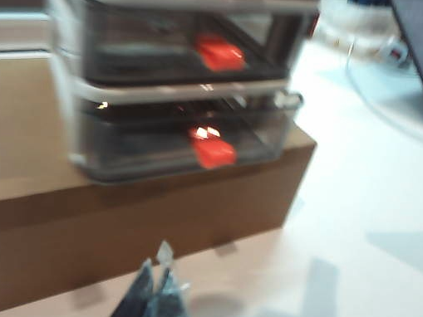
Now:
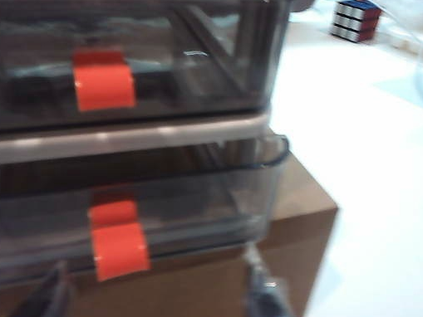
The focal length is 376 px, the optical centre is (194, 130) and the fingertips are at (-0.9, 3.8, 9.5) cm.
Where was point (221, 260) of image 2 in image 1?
[246, 176]
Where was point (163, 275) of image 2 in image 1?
[211, 184]
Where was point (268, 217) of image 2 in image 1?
[281, 146]
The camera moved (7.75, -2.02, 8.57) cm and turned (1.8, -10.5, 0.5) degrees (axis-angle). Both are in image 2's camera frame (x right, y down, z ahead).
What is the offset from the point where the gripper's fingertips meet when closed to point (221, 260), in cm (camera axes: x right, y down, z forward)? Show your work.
In image 1: (246, 176)
Lens distortion: small
Corrected for the turn = (246, 176) rotated by (-1.8, 10.5, -0.5) degrees = (320, 190)
Parallax in x = 320 − 221 = 99 px
Pixels from centre = 320 − 194 = 126 px
Depth = (focal length × move right − pixels from centre × move ahead) ÷ parallax = (376 × 7.75 − 126 × 8.57) ÷ 99 = (2914 − 1079.82) ÷ 99 = 1834.18 ÷ 99 = 18.5 cm
Right of the camera = (x − centre x) × depth ÷ focal length = (221 − 194) × 18.5 ÷ 376 = 1.3 cm
Down from the camera = (y − centre y) × depth ÷ focal length = (260 − 130) × 18.5 ÷ 376 = 6.4 cm
From the fingertips = (right, down, depth) − fingertips = (1.3, 6.4, 18.5) − (-0.9, 3.8, 9.5) = (2.2, 2.6, 9.0) cm
Between the fingers? no
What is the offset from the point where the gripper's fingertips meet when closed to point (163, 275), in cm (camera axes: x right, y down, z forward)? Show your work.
In image 1: (211, 184)
Lens distortion: small
Corrected for the turn = (211, 184) rotated by (-1.8, 10.5, -0.5) degrees = (282, 197)
Parallax in x = 282 − 163 = 119 px
Pixels from centre = 282 − 194 = 88 px
Depth = (focal length × move right − pixels from centre × move ahead) ÷ parallax = (376 × 7.75 − 88 × 8.57) ÷ 119 = (2914 − 754.16) ÷ 119 = 2159.84 ÷ 119 = 18.1 cm
Right of the camera = (x − centre x) × depth ÷ focal length = (163 − 194) × 18.1 ÷ 376 = -1.5 cm
Down from the camera = (y − centre y) × depth ÷ focal length = (275 − 130) × 18.1 ÷ 376 = 7.0 cm
From the fingertips = (right, down, depth) − fingertips = (-1.5, 7.0, 18.1) − (-0.9, 3.8, 9.5) = (-0.6, 3.2, 8.6) cm
Between the fingers? no
